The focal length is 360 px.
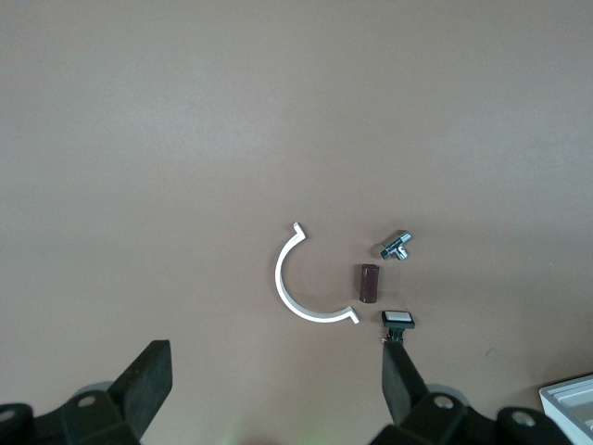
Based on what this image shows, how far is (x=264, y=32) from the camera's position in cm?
56.4

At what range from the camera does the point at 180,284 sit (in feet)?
2.09

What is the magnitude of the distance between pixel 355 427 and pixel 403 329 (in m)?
0.22

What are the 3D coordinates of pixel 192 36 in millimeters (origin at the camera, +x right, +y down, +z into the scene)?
(-171, -303, 569)

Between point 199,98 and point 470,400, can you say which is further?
point 470,400

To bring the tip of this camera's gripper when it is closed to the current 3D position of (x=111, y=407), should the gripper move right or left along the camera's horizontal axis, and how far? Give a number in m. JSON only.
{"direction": "left", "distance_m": 0.047}

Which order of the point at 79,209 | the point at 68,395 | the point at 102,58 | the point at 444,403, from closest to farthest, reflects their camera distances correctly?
the point at 444,403 < the point at 102,58 < the point at 79,209 < the point at 68,395

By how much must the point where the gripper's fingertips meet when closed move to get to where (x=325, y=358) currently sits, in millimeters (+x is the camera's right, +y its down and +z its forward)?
(58, 175, 482)

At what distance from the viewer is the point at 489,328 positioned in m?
0.62

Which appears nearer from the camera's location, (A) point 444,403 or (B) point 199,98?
(A) point 444,403

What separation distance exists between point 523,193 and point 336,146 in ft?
1.03

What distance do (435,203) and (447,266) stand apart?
111 millimetres

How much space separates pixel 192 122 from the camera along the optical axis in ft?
1.94

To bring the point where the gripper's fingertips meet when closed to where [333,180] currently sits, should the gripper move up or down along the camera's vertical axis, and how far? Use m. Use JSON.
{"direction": "up", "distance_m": 0.139}

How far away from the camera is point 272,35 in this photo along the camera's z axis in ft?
1.85

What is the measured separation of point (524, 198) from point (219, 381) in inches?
24.49

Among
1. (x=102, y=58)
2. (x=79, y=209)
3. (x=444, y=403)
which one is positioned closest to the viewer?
(x=444, y=403)

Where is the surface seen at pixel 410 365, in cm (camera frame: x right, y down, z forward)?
(4.2, 5.2, 13.4)

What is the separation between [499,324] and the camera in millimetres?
622

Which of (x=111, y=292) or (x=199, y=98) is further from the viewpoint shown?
(x=111, y=292)

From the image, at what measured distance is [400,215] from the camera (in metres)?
0.60

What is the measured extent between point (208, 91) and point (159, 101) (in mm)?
84

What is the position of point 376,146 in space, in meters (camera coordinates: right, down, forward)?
(0.126, -0.131, 0.584)

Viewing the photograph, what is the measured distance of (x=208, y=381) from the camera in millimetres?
663

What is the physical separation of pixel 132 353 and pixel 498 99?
30.24 inches

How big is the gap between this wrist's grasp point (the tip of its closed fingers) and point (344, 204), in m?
0.46

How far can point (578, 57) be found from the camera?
550 mm
